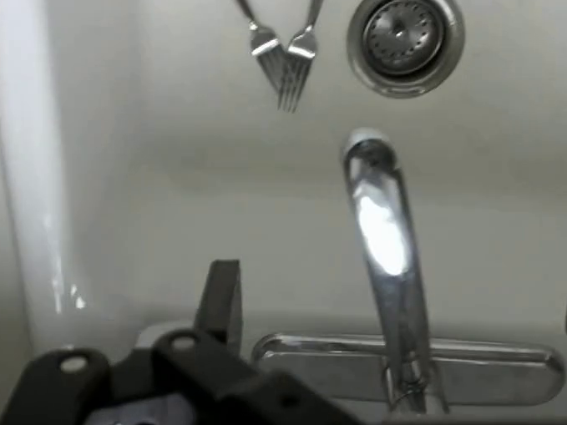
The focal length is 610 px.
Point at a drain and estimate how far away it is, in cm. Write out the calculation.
Position in the image: (405, 30)
Opposite edges: (347, 37), (464, 37)
Span in the image = 464 - 347 = 117 px
True span ≈ 11.5 cm
Distance from the camera = focal length * true span / span in the image = 610 * 11.5 / 117 = 60.0 cm
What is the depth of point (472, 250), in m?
0.672
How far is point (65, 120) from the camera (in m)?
0.451
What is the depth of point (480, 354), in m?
0.492
